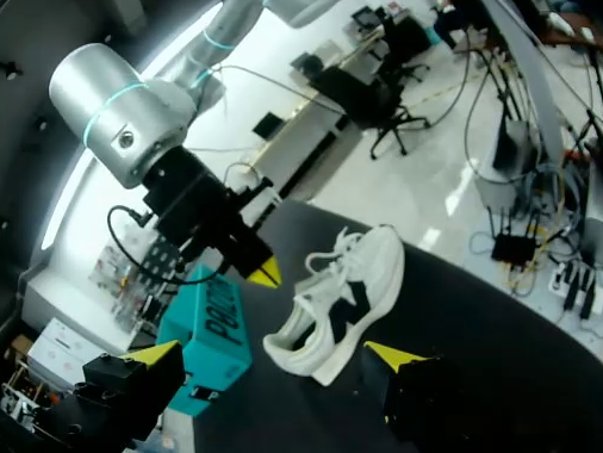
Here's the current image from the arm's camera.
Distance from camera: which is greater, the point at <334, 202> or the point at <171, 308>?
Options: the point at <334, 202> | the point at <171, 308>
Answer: the point at <334, 202>
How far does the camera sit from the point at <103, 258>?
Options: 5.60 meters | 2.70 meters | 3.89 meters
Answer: 2.70 meters
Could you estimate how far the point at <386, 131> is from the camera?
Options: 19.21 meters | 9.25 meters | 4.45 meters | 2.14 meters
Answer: 2.14 meters
